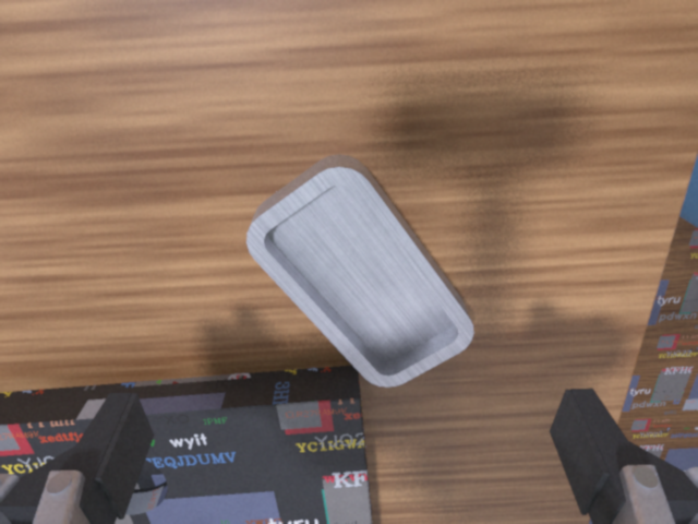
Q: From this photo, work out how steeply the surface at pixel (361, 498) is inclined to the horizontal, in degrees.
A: about 0°
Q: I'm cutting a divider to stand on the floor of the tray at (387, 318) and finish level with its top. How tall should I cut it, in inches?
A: about 0.3 inches
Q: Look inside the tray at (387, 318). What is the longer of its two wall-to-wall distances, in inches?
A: about 3.1 inches
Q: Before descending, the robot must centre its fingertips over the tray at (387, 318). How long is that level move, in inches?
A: about 0.3 inches
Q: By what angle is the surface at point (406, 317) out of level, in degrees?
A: about 0°
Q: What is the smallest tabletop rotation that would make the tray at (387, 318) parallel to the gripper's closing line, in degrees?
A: about 55°
